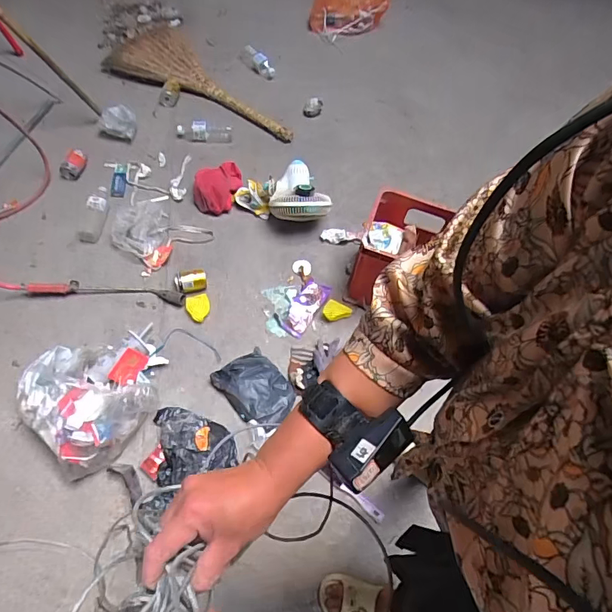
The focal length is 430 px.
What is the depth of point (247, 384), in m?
1.204
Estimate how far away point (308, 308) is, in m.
1.379
